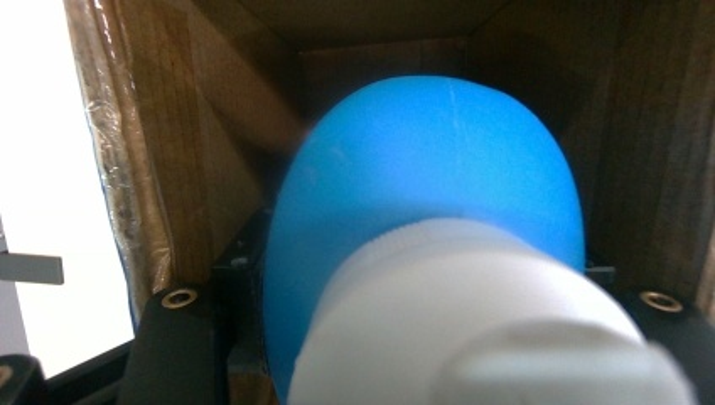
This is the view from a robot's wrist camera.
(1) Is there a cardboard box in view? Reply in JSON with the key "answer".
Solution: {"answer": "yes"}
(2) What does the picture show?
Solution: A rounded blue object with a white top is seen up close between black gripper parts, with an open cardboard box behind it.
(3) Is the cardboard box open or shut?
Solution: The cardboard box is open.
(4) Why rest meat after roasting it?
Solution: Resting lets the juices settle so the meat stays moist when cut.
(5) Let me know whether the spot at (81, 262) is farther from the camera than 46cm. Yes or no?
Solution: No
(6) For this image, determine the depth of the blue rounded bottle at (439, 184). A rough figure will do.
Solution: Its depth is about 6cm.
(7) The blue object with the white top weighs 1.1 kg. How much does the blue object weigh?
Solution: 1.1 kg
